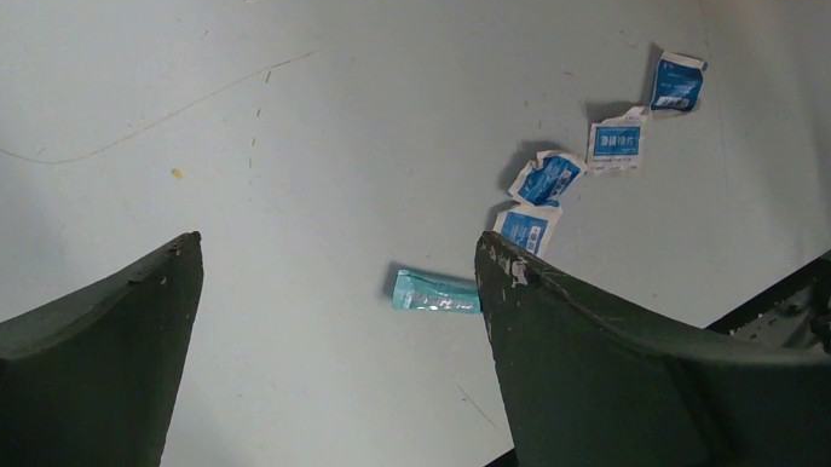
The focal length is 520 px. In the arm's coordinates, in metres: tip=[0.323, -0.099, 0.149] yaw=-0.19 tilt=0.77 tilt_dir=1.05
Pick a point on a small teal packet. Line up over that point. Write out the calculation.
Small teal packet: pixel (679, 69)
Spot straight below the gripper: (261, 176)
Error right in the image ≈ 0.292 m
Error up in the image ≈ 0.061 m
Image right, in the arm's axes = (cos(yaw), sin(yaw)) = (cos(-0.19), sin(-0.19)) = (0.982, -0.189)
Image up, in the arm's axes = (-sin(yaw), cos(yaw)) = (0.189, 0.982)
Move = error right * image right + error up * image up = 0.292 * (0.982, -0.189) + 0.061 * (0.189, 0.982) = (0.298, 0.005) m
Target = tip + move = (0.323, -0.099) + (0.298, 0.005) = (0.621, -0.094) m
Length of the move = sqrt(0.298^2 + 0.005^2) = 0.298 m
Lined up before moving (within 0.02 m)? 0.298 >= 0.02, so no
